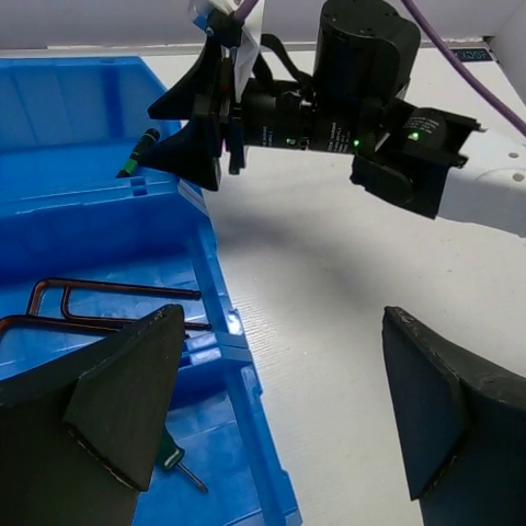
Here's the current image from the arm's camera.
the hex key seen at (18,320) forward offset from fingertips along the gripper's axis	12.9 cm
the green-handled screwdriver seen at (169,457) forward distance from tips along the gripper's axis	2.3 cm
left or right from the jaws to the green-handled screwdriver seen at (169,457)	left
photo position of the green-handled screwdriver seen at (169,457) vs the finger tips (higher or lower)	lower
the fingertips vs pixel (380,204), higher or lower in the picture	lower
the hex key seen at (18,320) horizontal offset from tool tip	left 25.4 cm
